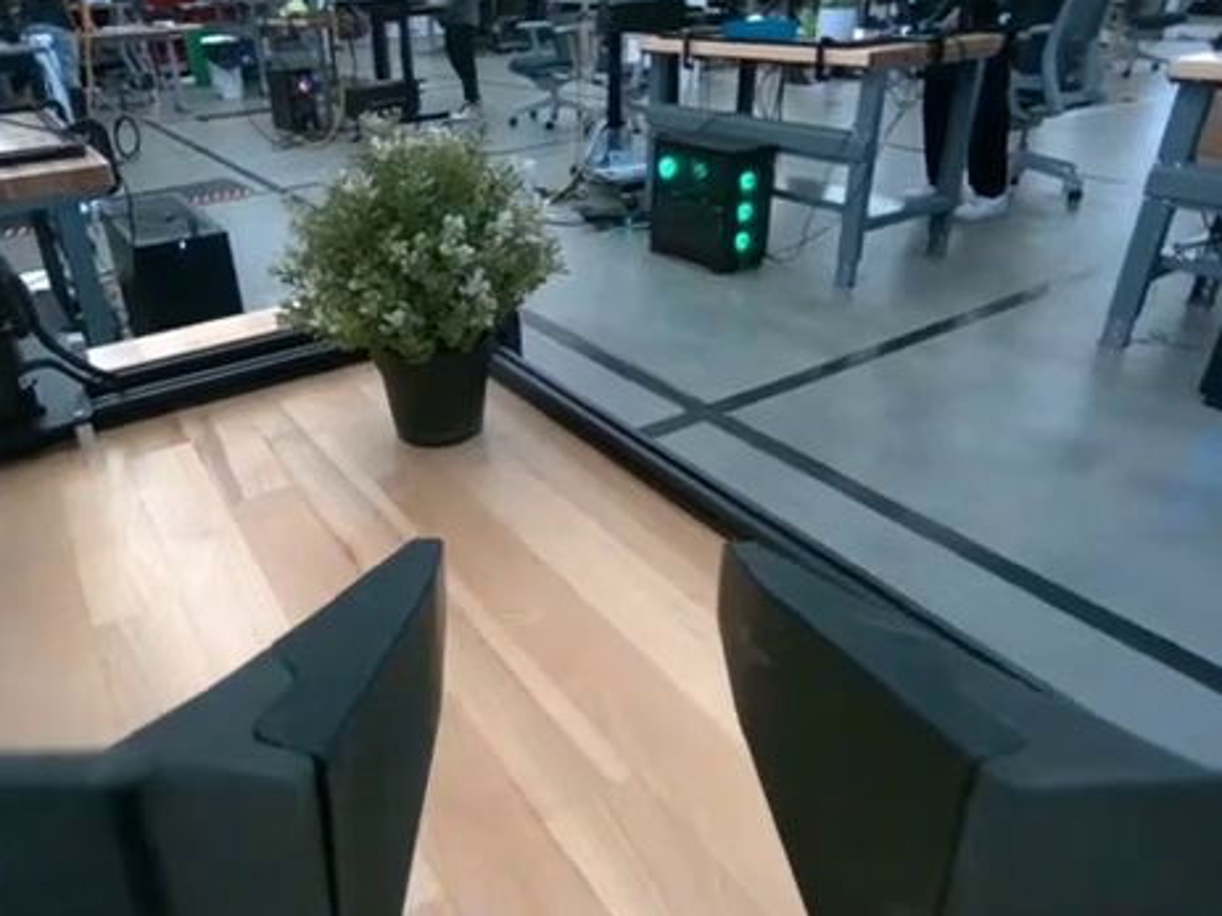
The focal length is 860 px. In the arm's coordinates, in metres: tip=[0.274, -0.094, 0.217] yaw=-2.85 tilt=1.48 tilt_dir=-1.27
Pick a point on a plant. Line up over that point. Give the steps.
Plant: pixel (426, 265)
Going straight down, the gripper lands: below the picture
Error right in the picture ≈ -0.061 m
Error up in the picture ≈ 0.430 m
Picture right, in the arm's axes = (cos(yaw), sin(yaw)) = (cos(-2.85), sin(-2.85)) = (-0.958, -0.287)
Picture up, in the arm's axes = (-sin(yaw), cos(yaw)) = (0.287, -0.958)
Move = error right × picture right + error up × picture up = -0.061 × (-0.958, -0.287) + 0.430 × (0.287, -0.958) = (0.182, -0.394) m
Target = tip + move = (0.274, -0.094) + (0.182, -0.394) = (0.456, -0.488) m
Length of the move = √(0.182² + (-0.394)²) = 0.434 m
Lined up already (within 0.02 m)? 0.434 ≥ 0.02, so no
